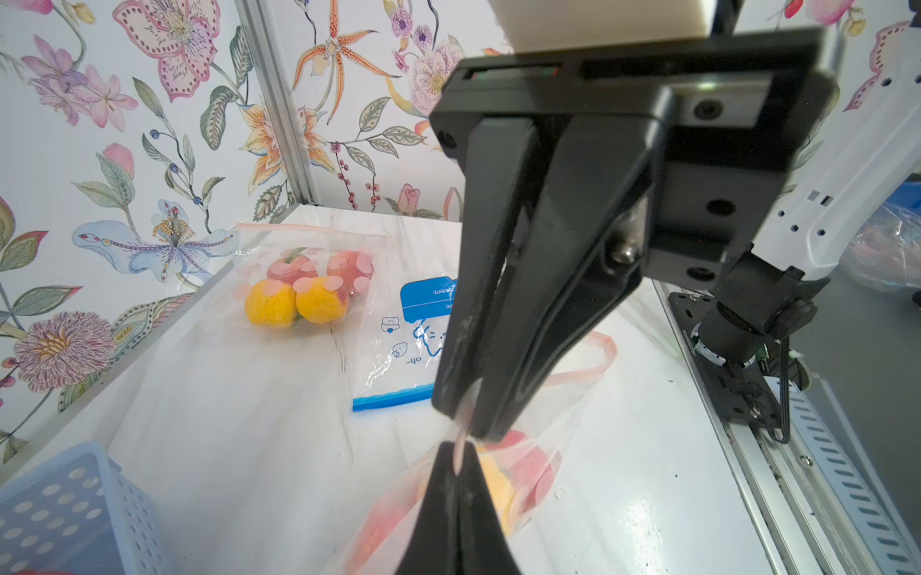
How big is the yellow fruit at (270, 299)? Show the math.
Real size: about 5.6 cm
Edge pixels: (270, 279), (270, 325)
Apparent size = 325 - 279 = 46 px
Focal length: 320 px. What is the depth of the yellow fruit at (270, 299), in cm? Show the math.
Distance = focal length * real size / apparent size = 320 * 5.6 / 46 = 39.0 cm
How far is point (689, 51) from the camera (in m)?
0.079
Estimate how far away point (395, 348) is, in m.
0.429
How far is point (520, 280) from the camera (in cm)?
8.5
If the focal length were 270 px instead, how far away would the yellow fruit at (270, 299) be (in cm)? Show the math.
Distance = focal length * real size / apparent size = 270 * 5.6 / 46 = 32.9 cm
